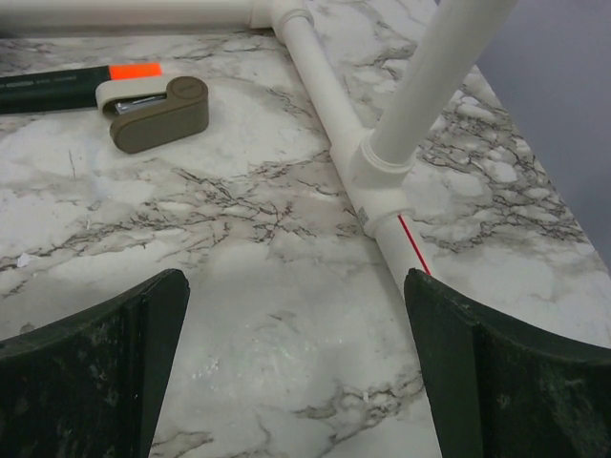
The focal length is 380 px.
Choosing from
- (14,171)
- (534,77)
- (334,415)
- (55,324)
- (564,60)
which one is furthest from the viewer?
(534,77)

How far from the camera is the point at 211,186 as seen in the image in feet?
0.772

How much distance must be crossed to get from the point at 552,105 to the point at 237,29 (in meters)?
0.299

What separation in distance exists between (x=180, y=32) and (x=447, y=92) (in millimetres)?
234

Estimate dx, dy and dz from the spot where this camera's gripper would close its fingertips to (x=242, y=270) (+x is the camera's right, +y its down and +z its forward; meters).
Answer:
(-0.031, 0.003, 0.064)

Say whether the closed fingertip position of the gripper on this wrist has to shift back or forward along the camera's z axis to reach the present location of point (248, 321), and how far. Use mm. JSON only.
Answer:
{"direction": "forward", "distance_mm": 50}

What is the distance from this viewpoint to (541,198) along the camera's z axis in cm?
29.7

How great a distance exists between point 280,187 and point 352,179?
0.048m

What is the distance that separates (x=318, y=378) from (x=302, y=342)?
0.020 metres

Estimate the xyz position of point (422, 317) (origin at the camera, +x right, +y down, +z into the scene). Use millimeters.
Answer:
(39, 29, 127)

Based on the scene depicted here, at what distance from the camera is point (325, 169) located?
262mm

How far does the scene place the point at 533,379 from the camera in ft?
0.208

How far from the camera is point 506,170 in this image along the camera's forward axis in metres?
0.305

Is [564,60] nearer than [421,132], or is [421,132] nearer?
[421,132]

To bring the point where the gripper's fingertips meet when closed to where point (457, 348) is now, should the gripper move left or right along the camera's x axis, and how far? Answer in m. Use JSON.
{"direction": "right", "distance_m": 0.044}

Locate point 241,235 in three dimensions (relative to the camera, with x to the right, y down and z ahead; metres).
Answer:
(-0.040, 0.002, 0.223)

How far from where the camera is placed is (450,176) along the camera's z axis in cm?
28.8

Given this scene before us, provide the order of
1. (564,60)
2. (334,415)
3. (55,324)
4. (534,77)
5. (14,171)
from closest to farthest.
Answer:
(55,324) < (334,415) < (14,171) < (564,60) < (534,77)

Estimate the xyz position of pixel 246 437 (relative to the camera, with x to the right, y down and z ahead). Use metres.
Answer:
(-0.029, 0.096, 0.173)

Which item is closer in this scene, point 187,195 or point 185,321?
point 185,321

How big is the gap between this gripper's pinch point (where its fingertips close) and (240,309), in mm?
65

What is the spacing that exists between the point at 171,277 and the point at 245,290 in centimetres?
7.5

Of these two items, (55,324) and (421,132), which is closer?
(55,324)

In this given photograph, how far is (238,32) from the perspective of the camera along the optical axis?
0.313 meters

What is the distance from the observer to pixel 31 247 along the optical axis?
193 millimetres

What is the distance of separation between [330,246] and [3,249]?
17.6 centimetres

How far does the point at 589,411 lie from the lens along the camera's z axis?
0.053 metres
